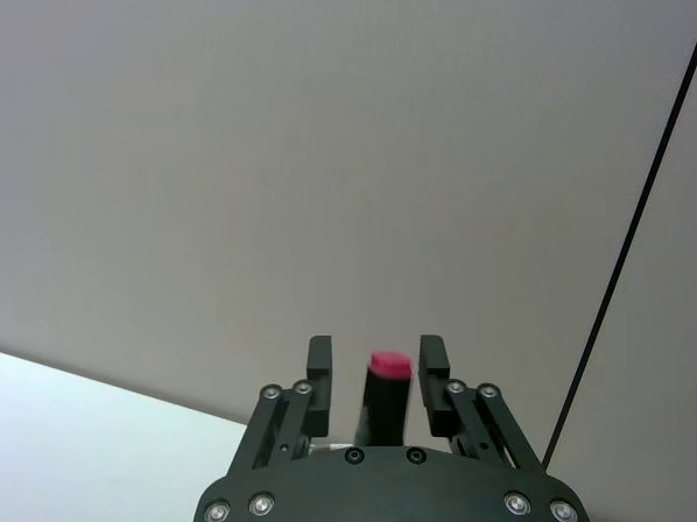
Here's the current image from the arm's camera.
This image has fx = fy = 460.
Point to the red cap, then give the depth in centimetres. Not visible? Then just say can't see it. (x=391, y=362), 15.3 cm
